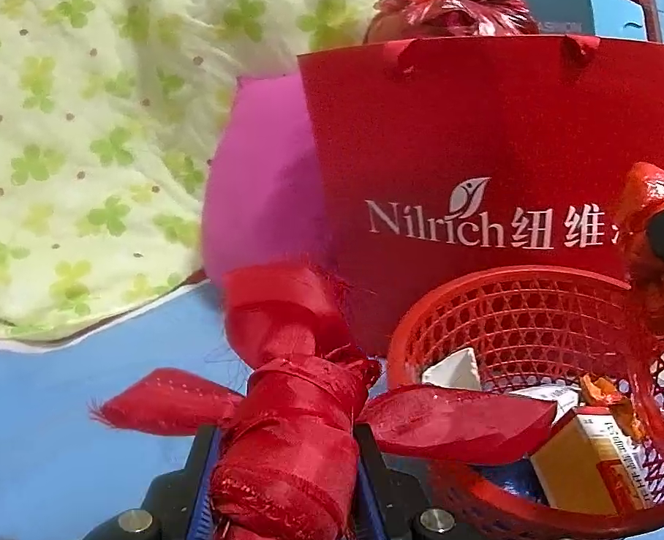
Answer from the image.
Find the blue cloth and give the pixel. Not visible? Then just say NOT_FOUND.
(2, 448)

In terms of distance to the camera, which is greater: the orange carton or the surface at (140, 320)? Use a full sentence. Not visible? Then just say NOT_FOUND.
Of the orange carton and the surface at (140, 320), the one with the larger depth is the surface at (140, 320).

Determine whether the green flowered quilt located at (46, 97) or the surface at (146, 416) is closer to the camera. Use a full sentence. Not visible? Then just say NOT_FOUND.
Between the green flowered quilt located at (46, 97) and the surface at (146, 416), the one more in the foreground is the surface at (146, 416).

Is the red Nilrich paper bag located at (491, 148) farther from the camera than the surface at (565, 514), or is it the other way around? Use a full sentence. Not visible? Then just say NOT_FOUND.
When the red Nilrich paper bag located at (491, 148) and the surface at (565, 514) are compared by camera distance, the farther is the red Nilrich paper bag located at (491, 148).

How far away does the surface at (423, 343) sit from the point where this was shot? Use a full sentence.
The distance from the camera to the surface at (423, 343) is 30.4 cm.

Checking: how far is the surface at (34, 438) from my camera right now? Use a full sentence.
Seen from the camera, the surface at (34, 438) lies at a depth of 44.8 cm.

